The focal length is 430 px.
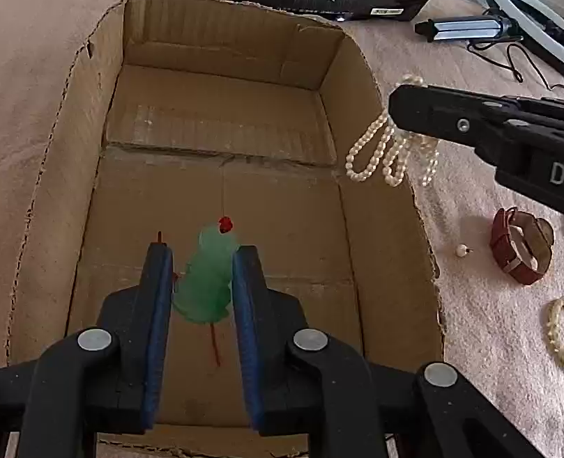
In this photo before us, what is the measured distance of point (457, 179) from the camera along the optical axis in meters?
0.327

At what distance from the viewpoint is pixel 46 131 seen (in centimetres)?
23.9

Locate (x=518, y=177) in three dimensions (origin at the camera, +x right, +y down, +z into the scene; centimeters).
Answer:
(6.5, -1.1, 10.4)

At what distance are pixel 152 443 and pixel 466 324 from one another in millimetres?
211

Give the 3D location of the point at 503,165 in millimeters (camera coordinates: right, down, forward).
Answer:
(64, -15, 110)

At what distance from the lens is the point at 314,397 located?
2.94 inches

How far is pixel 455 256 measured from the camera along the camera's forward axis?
289 mm

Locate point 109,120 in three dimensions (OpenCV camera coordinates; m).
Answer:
(-0.109, -0.068, 0.252)

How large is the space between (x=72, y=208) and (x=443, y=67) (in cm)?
38.7

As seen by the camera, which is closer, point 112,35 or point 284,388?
point 284,388

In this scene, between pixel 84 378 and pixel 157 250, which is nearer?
pixel 84 378

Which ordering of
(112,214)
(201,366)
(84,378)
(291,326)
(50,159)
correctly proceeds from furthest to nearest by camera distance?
(112,214), (201,366), (50,159), (291,326), (84,378)

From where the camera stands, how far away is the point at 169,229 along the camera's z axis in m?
0.233

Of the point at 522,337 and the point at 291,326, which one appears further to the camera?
the point at 522,337

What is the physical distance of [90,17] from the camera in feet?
0.993

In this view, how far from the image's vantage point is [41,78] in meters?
0.258

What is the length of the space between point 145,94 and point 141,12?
0.058 meters

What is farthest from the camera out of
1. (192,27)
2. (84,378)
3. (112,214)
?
(192,27)

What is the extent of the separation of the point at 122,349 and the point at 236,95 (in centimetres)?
24.9

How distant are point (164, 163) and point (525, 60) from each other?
51.6 cm

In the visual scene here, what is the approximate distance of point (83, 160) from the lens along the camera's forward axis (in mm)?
213

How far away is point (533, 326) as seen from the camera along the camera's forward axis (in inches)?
11.01

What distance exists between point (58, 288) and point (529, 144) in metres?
0.191
